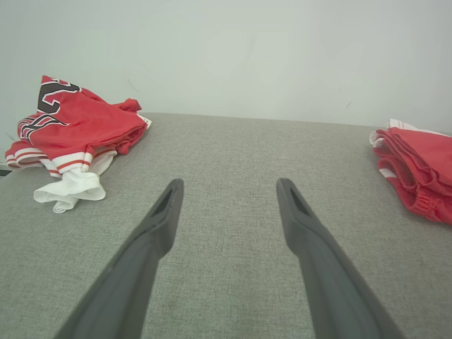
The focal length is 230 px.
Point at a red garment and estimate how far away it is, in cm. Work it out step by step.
Position in the image: (77, 126)
Edge pixels: (23, 119), (128, 147)
Size in the image = sqrt((128 - 23)**2 + (147 - 119)**2) = 109 px
Real size ~ 14.5 cm
Distance = focal length * real size / size in the image = 230 * 14.5 / 109 = 30.6 cm
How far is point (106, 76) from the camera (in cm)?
60.4
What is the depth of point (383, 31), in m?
0.504
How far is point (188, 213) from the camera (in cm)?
23.2
